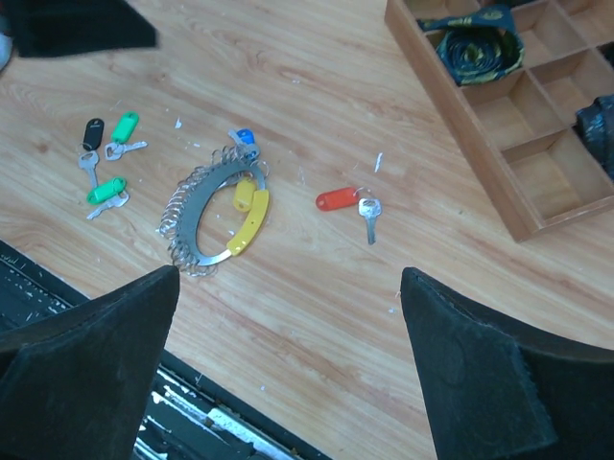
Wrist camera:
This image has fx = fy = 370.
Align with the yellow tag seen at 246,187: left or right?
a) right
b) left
b
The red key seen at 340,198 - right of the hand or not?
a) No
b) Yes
b
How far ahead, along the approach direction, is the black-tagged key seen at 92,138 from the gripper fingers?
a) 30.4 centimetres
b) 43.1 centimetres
a
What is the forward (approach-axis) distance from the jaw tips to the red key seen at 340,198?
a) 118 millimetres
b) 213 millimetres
b
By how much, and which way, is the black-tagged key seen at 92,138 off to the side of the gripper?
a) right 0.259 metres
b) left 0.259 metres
b
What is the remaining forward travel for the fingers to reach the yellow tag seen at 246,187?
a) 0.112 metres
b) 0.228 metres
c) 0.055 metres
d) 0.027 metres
b
